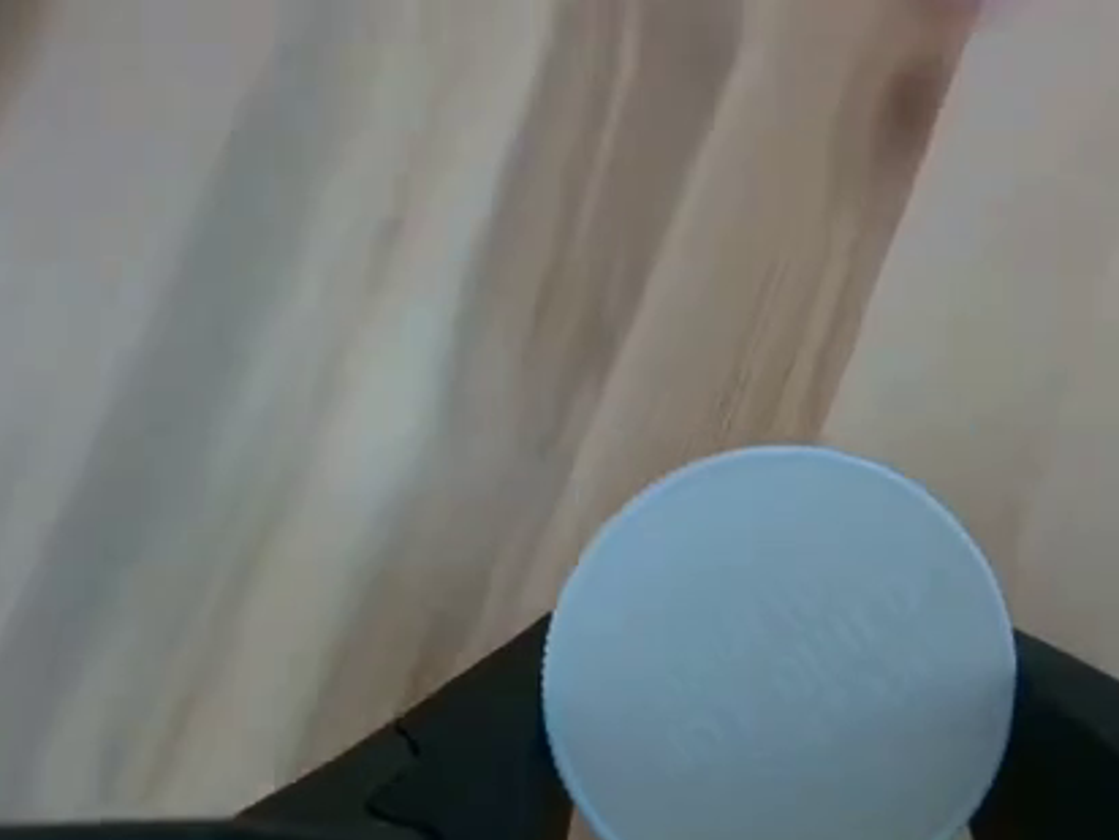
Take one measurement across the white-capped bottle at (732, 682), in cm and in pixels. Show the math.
Physical size ≈ 4.5 cm
Opposite edges: (544, 682), (1014, 682)
Size in the image = 1014 - 544 = 470 px
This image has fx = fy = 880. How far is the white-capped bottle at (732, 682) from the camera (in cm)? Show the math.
Depth = focal length * physical size / size in the image = 880 * 4.5 / 470 = 8.4 cm
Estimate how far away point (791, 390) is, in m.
0.18
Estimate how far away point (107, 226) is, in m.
0.17
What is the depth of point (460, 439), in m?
0.18
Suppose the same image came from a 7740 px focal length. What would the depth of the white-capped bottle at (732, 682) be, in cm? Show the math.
Depth = focal length * physical size / size in the image = 7740 * 4.5 / 470 = 74.1 cm
